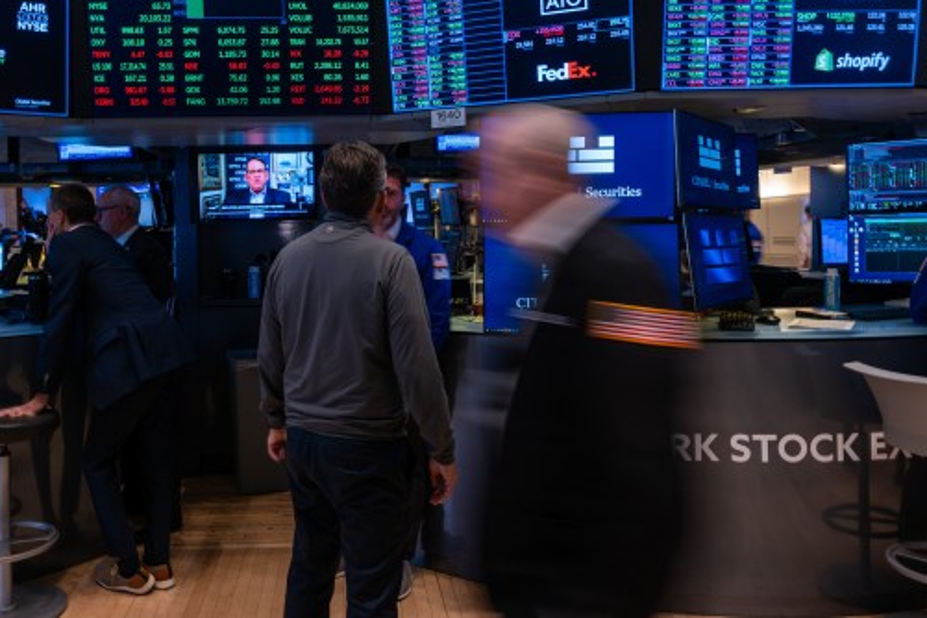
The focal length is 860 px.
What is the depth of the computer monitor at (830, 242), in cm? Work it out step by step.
Edges: (830, 217), (830, 267)
Physical span ≈ 34.3 cm
Span in pixels = 267 − 217 = 50 px
Distance from the camera = focal length × physical span ÷ span in pixels = 860 × 34.3 ÷ 50 = 590.0 cm
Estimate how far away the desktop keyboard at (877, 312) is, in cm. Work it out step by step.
Edges: (846, 313), (909, 311)
Physical span ≈ 28.4 cm
Span in pixels = √((909 − 846)² + (313 − 311)²) = 63 px
Distance from the camera = focal length × physical span ÷ span in pixels = 860 × 28.4 ÷ 63 = 387.7 cm
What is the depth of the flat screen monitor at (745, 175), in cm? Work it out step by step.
Edges: (745, 133), (748, 210)
Physical span ≈ 37.6 cm
Span in pixels = √((748 − 745)² + (210 − 133)²) = 77 px
Distance from the camera = focal length × physical span ÷ span in pixels = 860 × 37.6 ÷ 77 = 419.9 cm
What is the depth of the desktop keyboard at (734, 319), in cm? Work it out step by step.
Edges: (717, 321), (755, 321)
Physical span ≈ 15.4 cm
Span in pixels = 755 − 717 = 38 px
Distance from the camera = focal length × physical span ÷ span in pixels = 860 × 15.4 ÷ 38 = 348.5 cm
